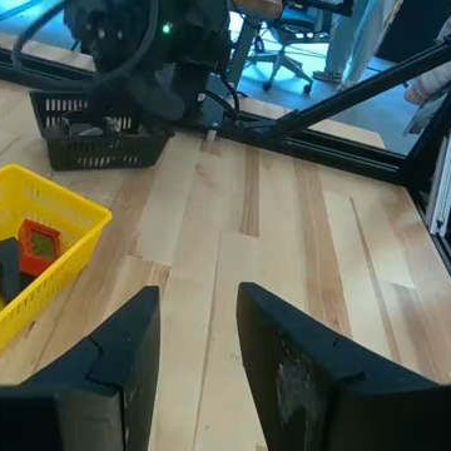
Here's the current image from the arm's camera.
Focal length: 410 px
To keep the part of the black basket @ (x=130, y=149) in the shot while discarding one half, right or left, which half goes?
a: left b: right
b: right
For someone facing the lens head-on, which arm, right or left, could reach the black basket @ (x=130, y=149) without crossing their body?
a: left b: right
b: right
